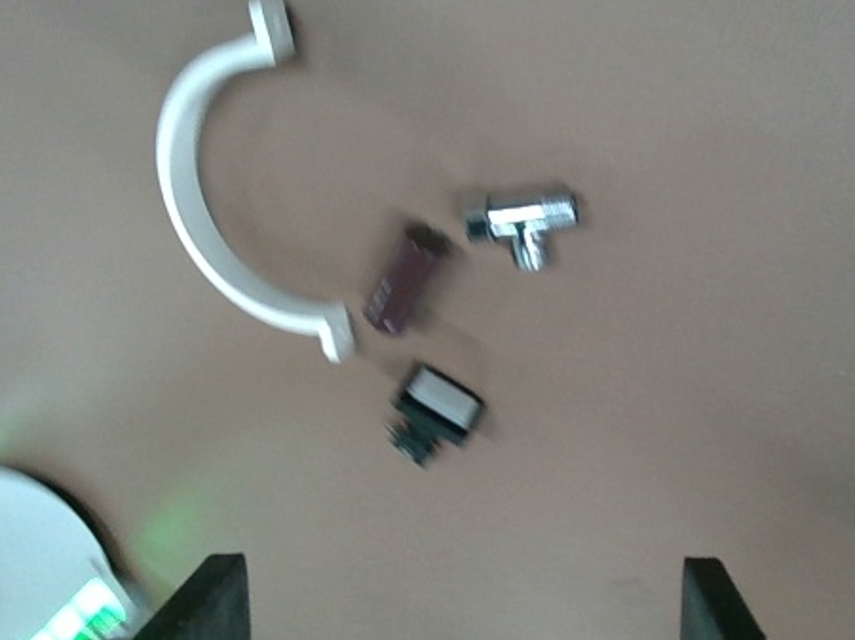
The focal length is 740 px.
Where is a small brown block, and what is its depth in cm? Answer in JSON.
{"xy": [403, 276], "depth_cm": 40.4}
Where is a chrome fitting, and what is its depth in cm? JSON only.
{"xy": [525, 221], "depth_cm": 38.1}
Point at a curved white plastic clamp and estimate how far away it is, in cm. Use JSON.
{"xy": [183, 187], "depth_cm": 42.6}
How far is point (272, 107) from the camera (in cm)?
40.7
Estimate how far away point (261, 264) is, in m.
0.45
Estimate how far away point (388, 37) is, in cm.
37.5
